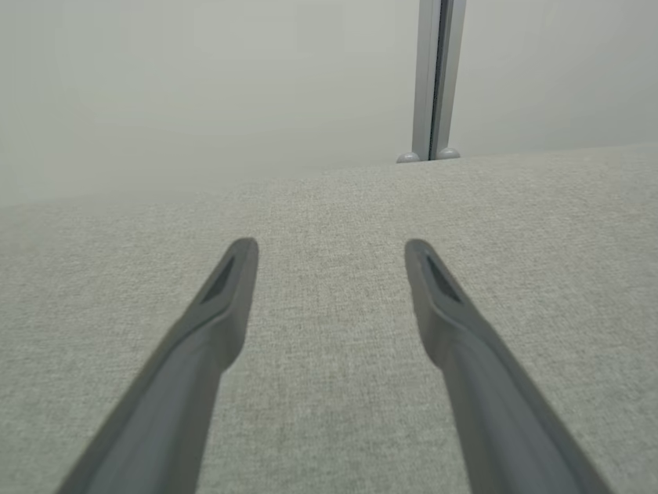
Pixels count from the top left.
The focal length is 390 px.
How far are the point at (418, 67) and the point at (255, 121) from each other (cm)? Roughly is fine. 26 cm.
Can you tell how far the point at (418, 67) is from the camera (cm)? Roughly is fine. 55 cm.
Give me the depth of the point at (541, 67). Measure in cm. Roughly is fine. 56 cm.
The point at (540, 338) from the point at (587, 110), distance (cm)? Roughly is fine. 61 cm.
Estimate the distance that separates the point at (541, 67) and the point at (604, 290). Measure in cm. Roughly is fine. 51 cm.
